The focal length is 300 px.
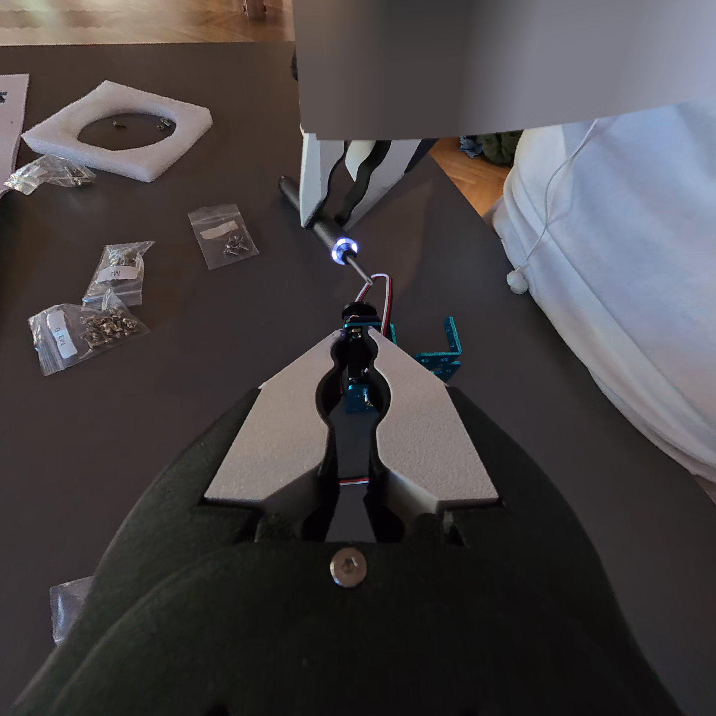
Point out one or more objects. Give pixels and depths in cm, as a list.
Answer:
- blue servo bracket (358, 399): 16.6 cm
- tabletop (194, 426): 17.7 cm

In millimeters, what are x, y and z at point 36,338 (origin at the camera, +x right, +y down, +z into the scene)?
(-201, -12, 188)

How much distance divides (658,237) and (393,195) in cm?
20.9

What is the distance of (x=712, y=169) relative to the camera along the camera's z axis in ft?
0.498

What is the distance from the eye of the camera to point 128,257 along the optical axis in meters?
0.225

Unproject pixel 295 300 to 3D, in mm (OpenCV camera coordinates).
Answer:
(-48, -43, 227)

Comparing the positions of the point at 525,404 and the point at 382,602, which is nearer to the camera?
the point at 382,602

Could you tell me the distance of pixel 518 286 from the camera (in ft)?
0.810

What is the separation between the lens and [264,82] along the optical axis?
1.252ft

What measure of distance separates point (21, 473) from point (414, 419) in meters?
0.210

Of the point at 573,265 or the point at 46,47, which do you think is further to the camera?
the point at 46,47

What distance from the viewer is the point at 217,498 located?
0.213ft

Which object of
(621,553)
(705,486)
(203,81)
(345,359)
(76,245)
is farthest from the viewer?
(203,81)

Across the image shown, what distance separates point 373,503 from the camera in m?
0.167

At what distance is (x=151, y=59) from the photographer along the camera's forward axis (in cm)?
38.0

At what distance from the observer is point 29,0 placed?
2.681 meters

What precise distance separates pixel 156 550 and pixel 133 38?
411.2cm

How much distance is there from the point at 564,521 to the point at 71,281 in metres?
0.304
